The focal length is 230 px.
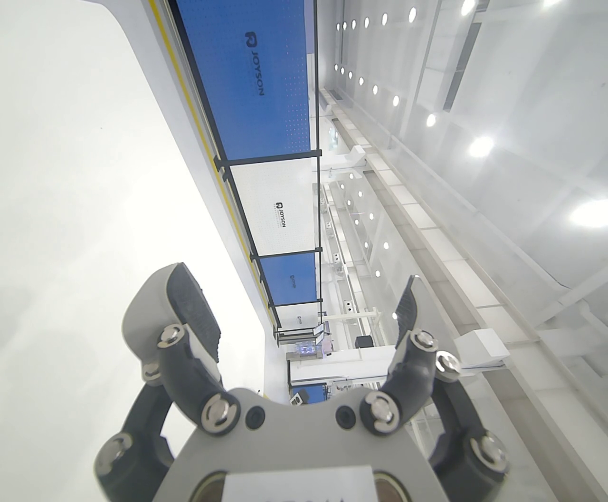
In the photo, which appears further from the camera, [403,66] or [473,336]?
[403,66]

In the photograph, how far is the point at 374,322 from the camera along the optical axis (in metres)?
5.687

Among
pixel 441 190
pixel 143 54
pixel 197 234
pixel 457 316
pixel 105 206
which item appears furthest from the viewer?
pixel 441 190

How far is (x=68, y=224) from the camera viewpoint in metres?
0.196

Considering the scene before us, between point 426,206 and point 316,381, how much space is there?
4676 millimetres

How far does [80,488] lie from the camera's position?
0.172 metres

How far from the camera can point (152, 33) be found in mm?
1299

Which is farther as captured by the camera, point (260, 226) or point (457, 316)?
point (457, 316)

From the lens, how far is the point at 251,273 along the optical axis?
3.122 m

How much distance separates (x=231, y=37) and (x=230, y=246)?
1733 millimetres

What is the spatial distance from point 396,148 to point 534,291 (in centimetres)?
467.0

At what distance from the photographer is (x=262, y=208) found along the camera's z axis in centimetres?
265.7

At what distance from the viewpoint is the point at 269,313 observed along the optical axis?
3.861 meters

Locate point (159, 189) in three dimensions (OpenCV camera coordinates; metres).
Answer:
(-0.226, -0.121, 0.336)

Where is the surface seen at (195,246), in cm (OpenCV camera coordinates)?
(-21.8, -3.9, 43.5)

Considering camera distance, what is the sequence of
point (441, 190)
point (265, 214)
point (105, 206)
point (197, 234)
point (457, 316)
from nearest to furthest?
1. point (105, 206)
2. point (197, 234)
3. point (265, 214)
4. point (457, 316)
5. point (441, 190)

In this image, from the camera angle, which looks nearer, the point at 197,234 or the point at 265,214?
the point at 197,234

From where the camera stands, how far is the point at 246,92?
72.23 inches

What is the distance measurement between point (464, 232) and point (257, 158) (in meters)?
4.429

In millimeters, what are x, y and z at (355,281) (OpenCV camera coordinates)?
(1638, 468, 6491)

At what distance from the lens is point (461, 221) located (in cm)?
444.1

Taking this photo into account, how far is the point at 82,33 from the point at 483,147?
539.5 centimetres

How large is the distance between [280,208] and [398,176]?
4651 mm
